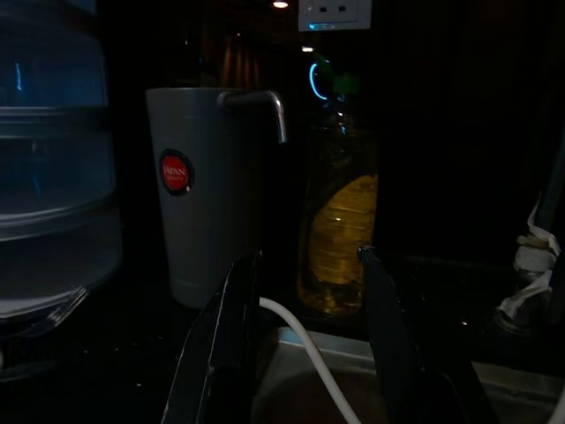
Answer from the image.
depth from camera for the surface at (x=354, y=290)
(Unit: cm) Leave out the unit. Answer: 39.9
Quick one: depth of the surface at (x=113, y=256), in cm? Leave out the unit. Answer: 46.6
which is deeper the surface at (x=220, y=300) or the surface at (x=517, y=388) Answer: surface at (x=517, y=388)
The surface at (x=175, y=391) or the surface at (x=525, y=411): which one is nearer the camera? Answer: surface at (x=175, y=391)
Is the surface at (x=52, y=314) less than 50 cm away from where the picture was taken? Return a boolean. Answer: True
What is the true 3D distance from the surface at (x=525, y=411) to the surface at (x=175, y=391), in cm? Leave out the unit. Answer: 39.4
